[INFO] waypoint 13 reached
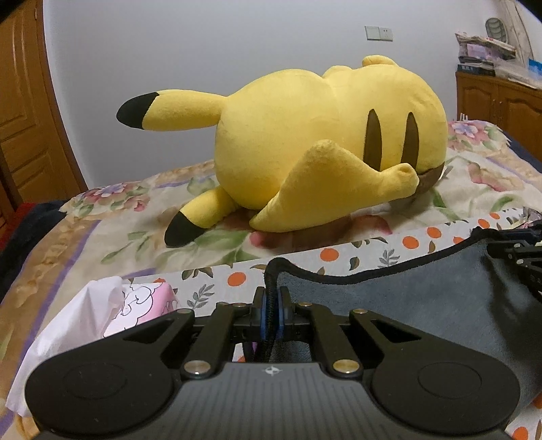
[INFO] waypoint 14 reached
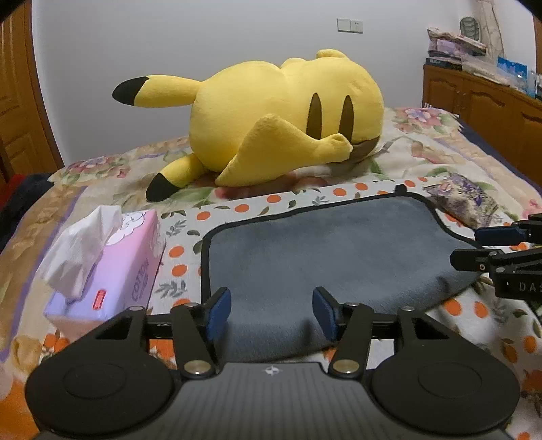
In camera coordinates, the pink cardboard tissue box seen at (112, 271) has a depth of 19.3 cm.
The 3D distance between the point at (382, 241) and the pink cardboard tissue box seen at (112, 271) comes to 27.6 cm.
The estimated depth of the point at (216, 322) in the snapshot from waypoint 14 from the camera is 10.7 cm.
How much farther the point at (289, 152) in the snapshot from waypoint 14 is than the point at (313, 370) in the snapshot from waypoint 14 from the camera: 29.9 cm.
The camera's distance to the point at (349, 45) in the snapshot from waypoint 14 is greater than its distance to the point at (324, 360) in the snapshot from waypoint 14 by 98.3 cm.
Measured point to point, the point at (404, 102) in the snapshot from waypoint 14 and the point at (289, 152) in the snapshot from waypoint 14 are 161.8 cm apart.
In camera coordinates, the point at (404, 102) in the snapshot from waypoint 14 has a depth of 143.1 cm.
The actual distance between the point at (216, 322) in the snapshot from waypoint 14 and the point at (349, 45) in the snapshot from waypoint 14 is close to 165.7 cm.
